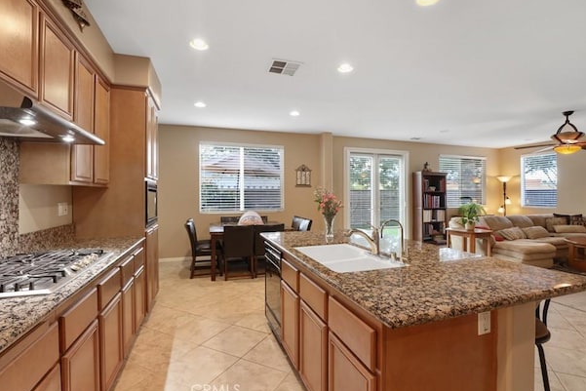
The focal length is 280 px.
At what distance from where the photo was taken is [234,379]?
2081 mm

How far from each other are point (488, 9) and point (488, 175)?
7.20 meters

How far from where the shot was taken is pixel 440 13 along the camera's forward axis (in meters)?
2.07

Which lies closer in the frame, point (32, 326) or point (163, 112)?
point (32, 326)

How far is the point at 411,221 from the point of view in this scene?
23.5ft

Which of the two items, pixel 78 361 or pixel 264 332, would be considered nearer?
pixel 78 361

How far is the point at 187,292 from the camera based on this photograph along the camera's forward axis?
151 inches

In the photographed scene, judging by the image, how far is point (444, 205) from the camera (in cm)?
718

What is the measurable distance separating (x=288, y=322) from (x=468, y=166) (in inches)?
303

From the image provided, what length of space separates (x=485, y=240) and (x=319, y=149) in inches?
140

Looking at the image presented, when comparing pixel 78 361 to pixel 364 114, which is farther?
pixel 364 114

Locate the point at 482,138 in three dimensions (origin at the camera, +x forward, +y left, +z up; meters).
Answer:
(6.72, -4.51, 1.35)

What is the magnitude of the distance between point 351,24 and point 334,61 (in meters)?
0.64

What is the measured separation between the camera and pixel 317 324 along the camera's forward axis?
1.62m

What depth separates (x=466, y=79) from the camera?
3.27 m

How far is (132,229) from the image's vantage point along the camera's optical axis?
2752 mm

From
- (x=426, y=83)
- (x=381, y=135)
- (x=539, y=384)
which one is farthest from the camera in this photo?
(x=381, y=135)

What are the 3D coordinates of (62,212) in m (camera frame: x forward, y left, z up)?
(2.50, 2.01, -0.15)

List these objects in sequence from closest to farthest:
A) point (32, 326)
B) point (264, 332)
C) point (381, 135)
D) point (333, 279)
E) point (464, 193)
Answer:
point (32, 326), point (333, 279), point (264, 332), point (381, 135), point (464, 193)

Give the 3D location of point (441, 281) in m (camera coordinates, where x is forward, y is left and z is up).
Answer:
(1.34, -0.70, -0.41)

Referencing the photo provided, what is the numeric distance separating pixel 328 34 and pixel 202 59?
4.22ft

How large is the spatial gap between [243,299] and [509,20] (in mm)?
3766

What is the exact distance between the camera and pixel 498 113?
4.61 meters
